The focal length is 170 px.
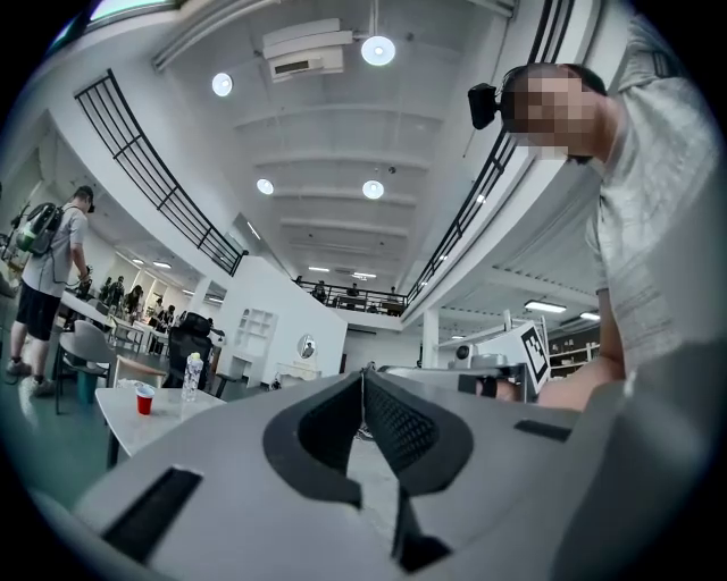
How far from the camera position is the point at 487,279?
2185 millimetres

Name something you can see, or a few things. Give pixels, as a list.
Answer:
- cup (144,400)
- bottle (193,376)

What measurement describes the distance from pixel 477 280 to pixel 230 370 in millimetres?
5382

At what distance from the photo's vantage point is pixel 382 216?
619.7cm

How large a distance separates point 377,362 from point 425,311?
11.774 ft

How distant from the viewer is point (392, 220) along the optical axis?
632.3 cm

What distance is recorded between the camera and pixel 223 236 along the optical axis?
165.90 inches

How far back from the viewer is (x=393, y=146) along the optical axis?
384.9cm

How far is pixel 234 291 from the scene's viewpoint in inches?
180.17

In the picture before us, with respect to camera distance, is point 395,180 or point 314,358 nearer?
point 314,358

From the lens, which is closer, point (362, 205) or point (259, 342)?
point (259, 342)

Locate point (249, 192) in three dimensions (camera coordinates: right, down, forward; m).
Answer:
(-3.908, -3.360, 4.852)

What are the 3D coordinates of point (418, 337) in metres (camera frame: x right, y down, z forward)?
(2.307, 1.999, 6.621)

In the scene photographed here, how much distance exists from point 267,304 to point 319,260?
5215mm

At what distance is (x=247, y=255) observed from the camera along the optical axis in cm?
517.7

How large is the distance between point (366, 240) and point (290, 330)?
496.7cm

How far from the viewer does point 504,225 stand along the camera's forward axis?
1.367m

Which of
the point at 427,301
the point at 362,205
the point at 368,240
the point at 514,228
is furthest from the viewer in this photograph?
the point at 368,240
